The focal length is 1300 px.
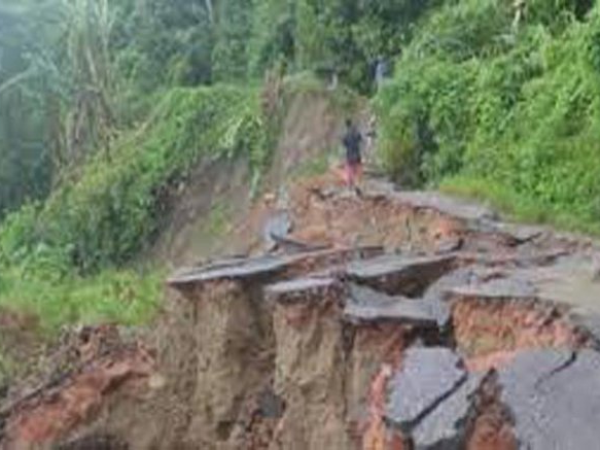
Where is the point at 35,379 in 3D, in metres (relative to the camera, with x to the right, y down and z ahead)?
(-3.04, 1.77, 14.97)

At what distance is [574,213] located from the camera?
13326mm

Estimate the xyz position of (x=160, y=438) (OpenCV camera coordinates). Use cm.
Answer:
(-127, 193, 1176)

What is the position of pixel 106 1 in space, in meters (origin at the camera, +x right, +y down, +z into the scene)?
(-4.46, -5.16, 30.05)

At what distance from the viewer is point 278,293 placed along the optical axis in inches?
350

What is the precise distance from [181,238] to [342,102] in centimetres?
462

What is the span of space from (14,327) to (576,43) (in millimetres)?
9435

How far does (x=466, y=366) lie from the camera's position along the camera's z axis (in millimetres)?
5851

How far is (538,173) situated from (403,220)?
5.70 ft

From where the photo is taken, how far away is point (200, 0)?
35107mm

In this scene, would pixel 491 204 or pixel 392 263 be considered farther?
pixel 491 204

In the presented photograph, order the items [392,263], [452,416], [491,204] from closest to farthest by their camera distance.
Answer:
[452,416] → [392,263] → [491,204]

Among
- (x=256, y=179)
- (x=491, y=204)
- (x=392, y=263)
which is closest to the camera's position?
(x=392, y=263)

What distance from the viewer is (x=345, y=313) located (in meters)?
8.07

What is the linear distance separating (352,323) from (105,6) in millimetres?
22298

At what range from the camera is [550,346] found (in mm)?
6281

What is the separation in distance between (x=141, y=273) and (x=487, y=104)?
417 inches

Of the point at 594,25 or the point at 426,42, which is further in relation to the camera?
the point at 426,42

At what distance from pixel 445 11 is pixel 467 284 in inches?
576

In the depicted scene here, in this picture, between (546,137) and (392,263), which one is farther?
(546,137)

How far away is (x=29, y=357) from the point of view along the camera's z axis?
18.3m

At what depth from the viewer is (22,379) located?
16480 millimetres

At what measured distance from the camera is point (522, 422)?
481cm
